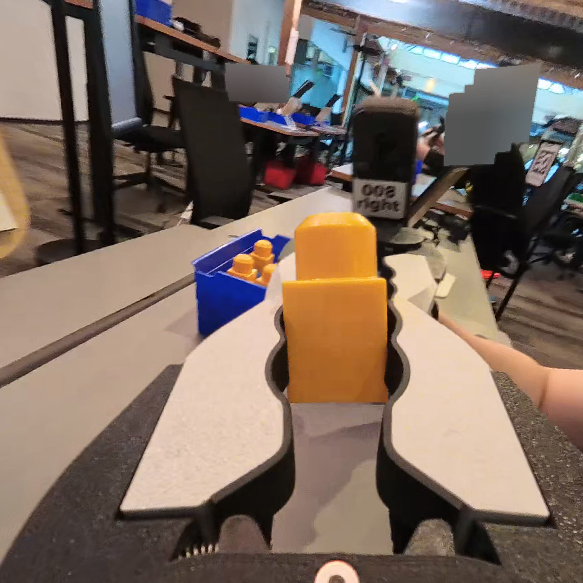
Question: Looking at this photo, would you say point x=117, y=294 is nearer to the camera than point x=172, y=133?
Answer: yes

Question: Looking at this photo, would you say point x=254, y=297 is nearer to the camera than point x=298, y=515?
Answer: no

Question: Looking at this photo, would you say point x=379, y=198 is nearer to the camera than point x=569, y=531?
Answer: no

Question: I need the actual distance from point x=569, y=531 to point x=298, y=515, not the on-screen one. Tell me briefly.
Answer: Roughly 30.0 centimeters in a straight line.

